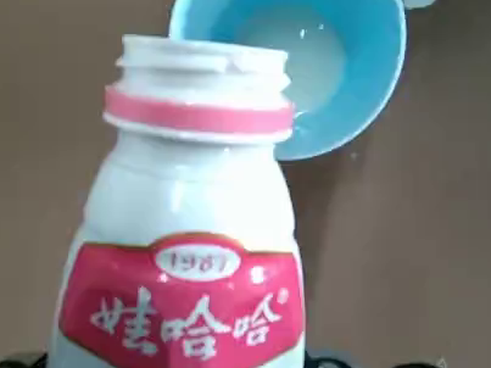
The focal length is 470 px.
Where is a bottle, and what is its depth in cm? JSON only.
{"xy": [178, 346], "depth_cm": 8.5}
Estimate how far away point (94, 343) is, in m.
0.089
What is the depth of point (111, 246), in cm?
8.9
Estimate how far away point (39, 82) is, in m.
0.254
